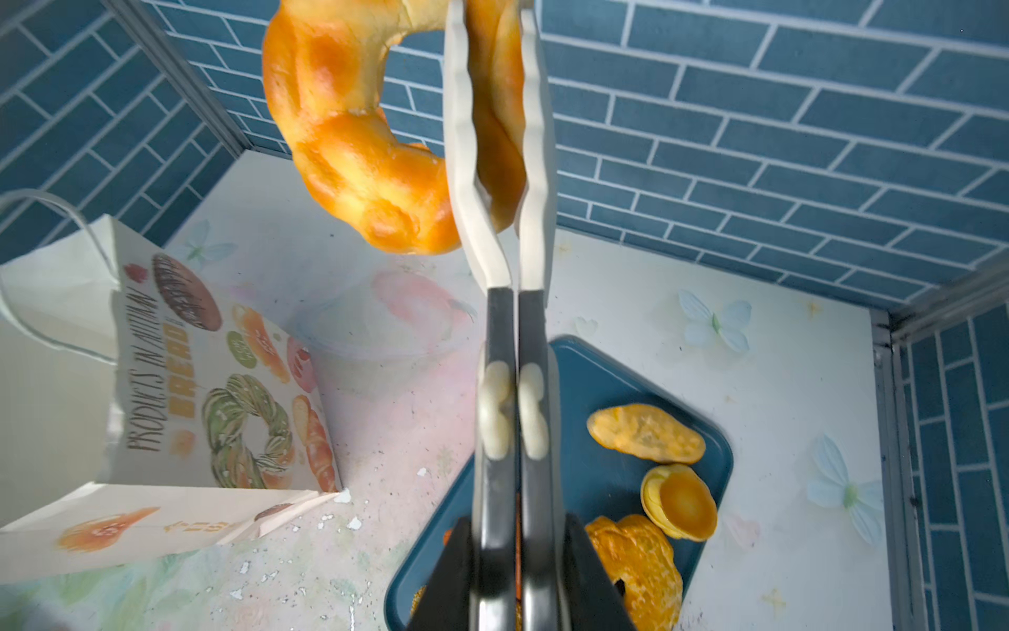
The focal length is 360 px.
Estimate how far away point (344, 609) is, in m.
0.397
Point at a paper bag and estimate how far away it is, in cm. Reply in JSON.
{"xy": [166, 441], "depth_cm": 24.2}
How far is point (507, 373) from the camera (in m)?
0.082
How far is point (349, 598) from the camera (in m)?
0.401
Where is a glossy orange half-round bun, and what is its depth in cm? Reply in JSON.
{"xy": [376, 180], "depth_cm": 12.4}
